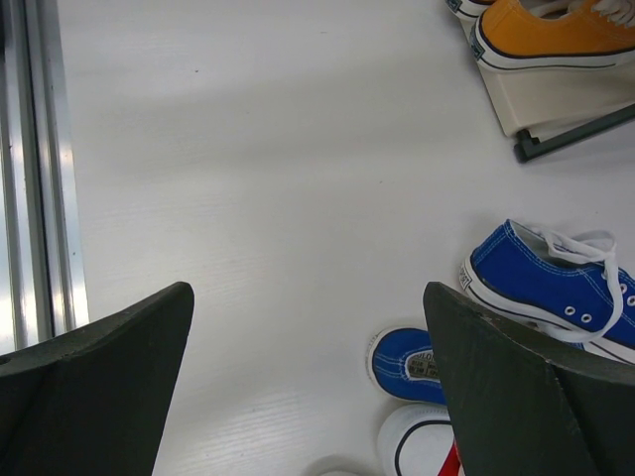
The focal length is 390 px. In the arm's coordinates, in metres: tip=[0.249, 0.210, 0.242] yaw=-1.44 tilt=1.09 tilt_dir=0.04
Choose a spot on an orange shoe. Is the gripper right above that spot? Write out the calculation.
Orange shoe: pixel (514, 39)
Spot straight below the gripper: (268, 312)
Error right in the picture ≈ 0.230 m
Error up in the picture ≈ 0.269 m
Picture right, in the arm's axes = (cos(yaw), sin(yaw)) = (cos(-1.44), sin(-1.44)) = (0.130, -0.991)
Picture up, in the arm's axes = (-sin(yaw), cos(yaw)) = (0.991, 0.130)
Move = error right · picture right + error up · picture up = 0.230 · (0.130, -0.991) + 0.269 · (0.991, 0.130) = (0.296, -0.193) m
Target = tip + move = (0.249, 0.210) + (0.296, -0.193) = (0.545, 0.017) m
Distance to move = √(0.296² + (-0.193)²) = 0.353 m
Lined up (within 0.02 m)? 0.353 ≥ 0.02, so no
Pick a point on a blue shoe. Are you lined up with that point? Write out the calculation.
Blue shoe: pixel (400, 359)
Spot straight below the gripper: (268, 312)
Error right in the picture ≈ 0.099 m
Error up in the picture ≈ -0.038 m
Picture right, in the arm's axes = (cos(yaw), sin(yaw)) = (cos(-1.44), sin(-1.44)) = (0.130, -0.991)
Picture up, in the arm's axes = (-sin(yaw), cos(yaw)) = (0.991, 0.130)
Move = error right · picture right + error up · picture up = 0.099 · (0.130, -0.991) + (-0.038) · (0.991, 0.130) = (-0.025, -0.103) m
Target = tip + move = (0.249, 0.210) + (-0.025, -0.103) = (0.224, 0.107) m
Distance to move = √((-0.025)² + (-0.103)²) = 0.106 m
Lined up (within 0.02 m)? 0.106 ≥ 0.02, so no
